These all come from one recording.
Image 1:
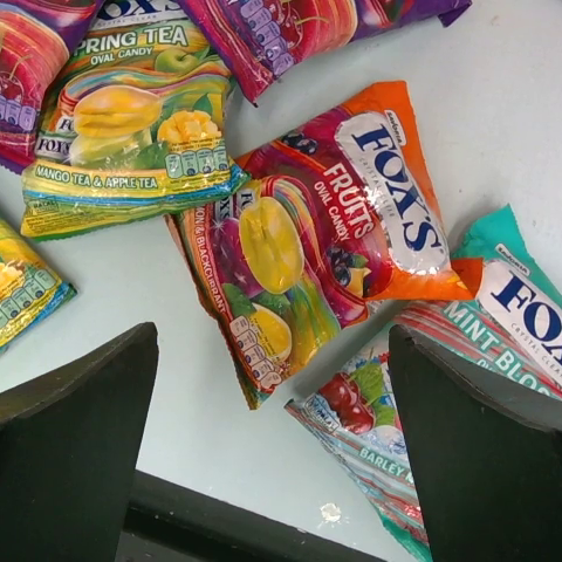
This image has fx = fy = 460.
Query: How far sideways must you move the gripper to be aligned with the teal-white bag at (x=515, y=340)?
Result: 124 millimetres to the right
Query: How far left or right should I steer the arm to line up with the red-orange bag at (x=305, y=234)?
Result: 16 millimetres to the right
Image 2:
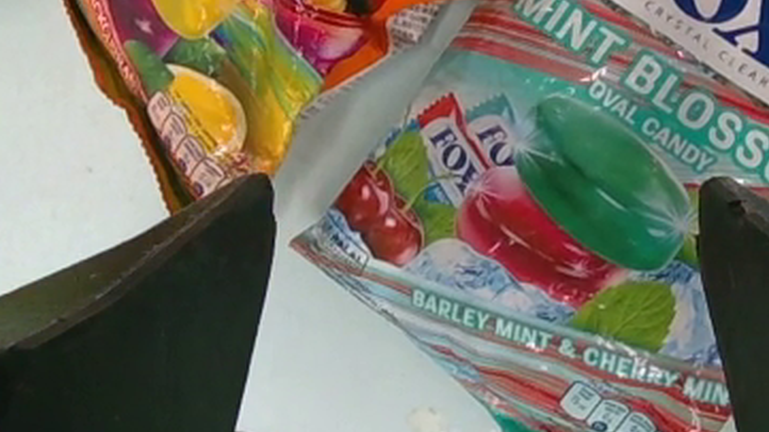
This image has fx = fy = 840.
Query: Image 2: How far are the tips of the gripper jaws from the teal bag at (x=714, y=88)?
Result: approx. 90 millimetres
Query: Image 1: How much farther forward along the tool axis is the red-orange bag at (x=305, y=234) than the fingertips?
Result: approx. 81 millimetres
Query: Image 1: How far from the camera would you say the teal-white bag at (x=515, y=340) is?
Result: approx. 233 millimetres
